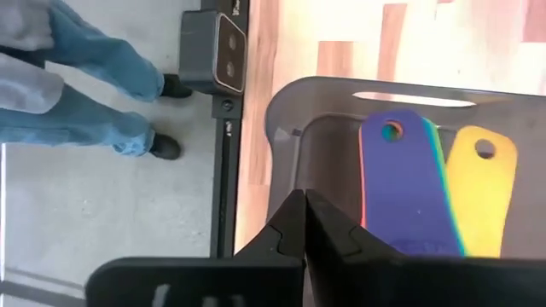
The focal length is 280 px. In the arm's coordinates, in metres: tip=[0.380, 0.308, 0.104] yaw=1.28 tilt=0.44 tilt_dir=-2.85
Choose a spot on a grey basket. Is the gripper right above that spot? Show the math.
Grey basket: pixel (290, 107)
Going straight down, the gripper lands at: (323, 181)
Gap right in the image ≈ -0.013 m
Gap up in the image ≈ 0.044 m
Image right, in the arm's axes = (cos(yaw), sin(yaw)) = (cos(1.28), sin(1.28)) = (0.287, 0.958)
Image up, in the arm's axes = (-sin(yaw), cos(yaw)) = (-0.958, 0.287)
Move = gap right * image right + gap up * image up = -0.013 * (0.287, 0.958) + 0.044 * (-0.958, 0.287) = (-0.046, 0.000) m
Goal = tip + move = (0.380, 0.308) + (-0.046, 0.000) = (0.334, 0.308) m
Length of the move = sqrt((-0.046)^2 + 0.000^2) = 0.046 m
Lined up (within 0.02 m)? 0.046 >= 0.02, so no
